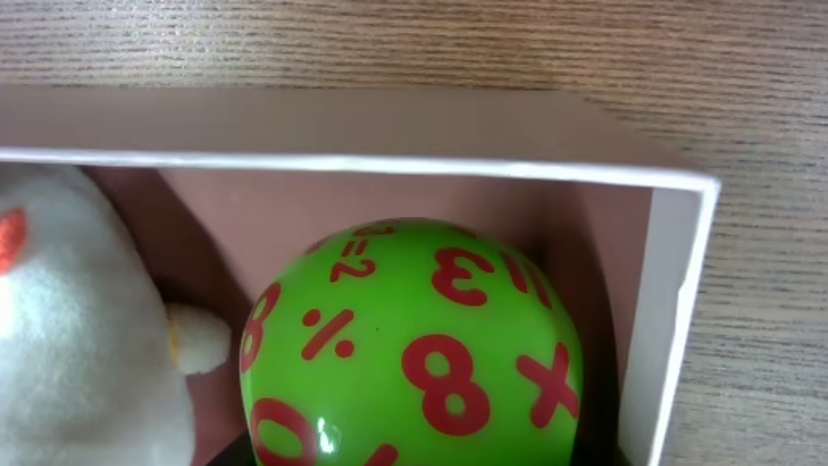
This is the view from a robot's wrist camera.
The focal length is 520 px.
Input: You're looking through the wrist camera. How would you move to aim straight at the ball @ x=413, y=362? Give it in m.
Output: 0.001 to the left and 0.029 up
